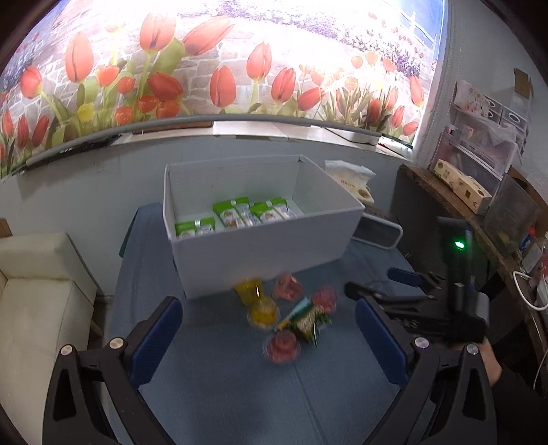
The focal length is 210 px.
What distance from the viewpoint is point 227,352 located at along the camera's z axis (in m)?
0.233

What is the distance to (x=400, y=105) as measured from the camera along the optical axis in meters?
0.531

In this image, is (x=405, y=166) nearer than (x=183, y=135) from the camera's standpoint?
No

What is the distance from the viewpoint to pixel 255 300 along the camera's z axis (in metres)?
0.274

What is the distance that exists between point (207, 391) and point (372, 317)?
21.4 cm

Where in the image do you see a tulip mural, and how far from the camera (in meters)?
[206,68], 0.327 meters

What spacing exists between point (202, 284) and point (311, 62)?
1.754ft

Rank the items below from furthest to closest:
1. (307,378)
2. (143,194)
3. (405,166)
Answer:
(405,166) → (143,194) → (307,378)

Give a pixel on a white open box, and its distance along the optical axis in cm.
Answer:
(267,246), 27.1 cm

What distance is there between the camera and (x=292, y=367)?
0.751 ft

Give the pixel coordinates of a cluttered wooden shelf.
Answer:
[480, 212]

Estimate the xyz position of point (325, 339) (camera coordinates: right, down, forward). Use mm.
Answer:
(77, 144, 262)

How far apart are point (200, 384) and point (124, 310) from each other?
0.155 m

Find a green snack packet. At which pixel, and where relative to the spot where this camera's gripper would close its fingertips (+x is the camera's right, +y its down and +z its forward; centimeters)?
[307, 322], offset (4.6, 7.3, 11.7)

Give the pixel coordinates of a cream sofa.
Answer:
(38, 308)

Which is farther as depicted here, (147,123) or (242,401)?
(147,123)

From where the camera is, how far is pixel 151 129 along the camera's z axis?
17.27 inches

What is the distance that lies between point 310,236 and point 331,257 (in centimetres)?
9.5

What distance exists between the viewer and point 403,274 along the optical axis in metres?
0.250

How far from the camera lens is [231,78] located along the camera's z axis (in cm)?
36.3

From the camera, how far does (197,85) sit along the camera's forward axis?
0.349 meters

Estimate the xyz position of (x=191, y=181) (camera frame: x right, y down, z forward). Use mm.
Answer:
(-151, -104, 372)
